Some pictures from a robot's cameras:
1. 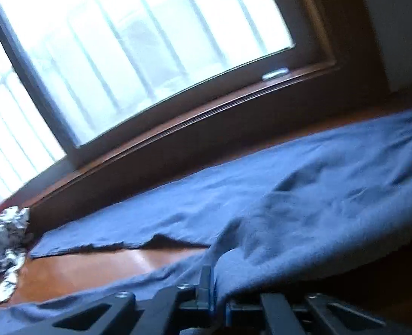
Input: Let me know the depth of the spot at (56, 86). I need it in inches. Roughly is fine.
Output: The camera sees the spot at (56, 86) at a depth of 28 inches.
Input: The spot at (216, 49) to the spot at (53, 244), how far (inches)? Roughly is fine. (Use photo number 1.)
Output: The spot at (216, 49) and the spot at (53, 244) sit about 24 inches from each other.
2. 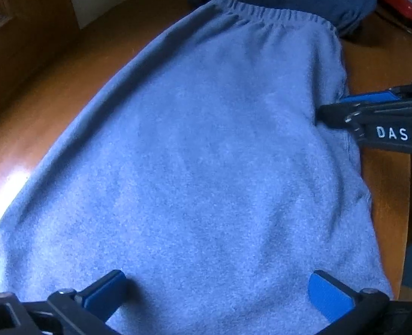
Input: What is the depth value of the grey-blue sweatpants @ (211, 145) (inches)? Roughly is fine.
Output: Relative to the camera, the grey-blue sweatpants @ (211, 145) sits at a depth of 7 inches.
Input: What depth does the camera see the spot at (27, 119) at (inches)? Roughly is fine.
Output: The spot at (27, 119) lies at roughly 9 inches from the camera.
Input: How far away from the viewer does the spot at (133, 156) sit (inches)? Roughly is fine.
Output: The distance between the lens and the spot at (133, 156) is 7 inches.
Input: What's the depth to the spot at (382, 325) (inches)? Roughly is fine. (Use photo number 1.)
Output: In camera coordinates, the spot at (382, 325) has a depth of 2 inches.
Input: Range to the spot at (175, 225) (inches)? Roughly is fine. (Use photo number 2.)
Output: Seen from the camera, the spot at (175, 225) lies at a depth of 6 inches.
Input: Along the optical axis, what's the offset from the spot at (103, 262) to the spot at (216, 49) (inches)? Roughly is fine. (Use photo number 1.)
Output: The front-to-back separation from the spot at (103, 262) back to the spot at (216, 49) is 7 inches.
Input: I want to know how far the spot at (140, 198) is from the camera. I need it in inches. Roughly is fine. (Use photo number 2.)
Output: In camera coordinates, the spot at (140, 198) has a depth of 7 inches.
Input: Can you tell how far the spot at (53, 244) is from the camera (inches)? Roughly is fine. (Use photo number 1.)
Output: The distance between the lens and the spot at (53, 244) is 24 inches.
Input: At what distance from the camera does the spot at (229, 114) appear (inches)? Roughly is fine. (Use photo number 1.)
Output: In camera coordinates, the spot at (229, 114) has a depth of 22 inches.
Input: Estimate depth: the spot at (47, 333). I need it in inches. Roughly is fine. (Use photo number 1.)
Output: Along the camera's viewing axis, the spot at (47, 333) is 2 inches out.
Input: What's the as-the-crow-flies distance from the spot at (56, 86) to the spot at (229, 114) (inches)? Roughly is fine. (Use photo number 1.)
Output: The distance from the spot at (56, 86) to the spot at (229, 114) is 20 inches.
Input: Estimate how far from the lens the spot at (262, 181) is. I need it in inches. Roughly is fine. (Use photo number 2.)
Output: The camera is separated from the spot at (262, 181) by 7 inches.
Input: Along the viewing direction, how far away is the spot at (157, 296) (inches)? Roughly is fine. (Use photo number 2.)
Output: The spot at (157, 296) appears at a camera distance of 5 inches.
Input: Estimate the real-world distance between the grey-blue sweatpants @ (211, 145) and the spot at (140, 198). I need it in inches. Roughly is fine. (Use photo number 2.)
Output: The Euclidean distance from the grey-blue sweatpants @ (211, 145) to the spot at (140, 198) measures 2 inches.
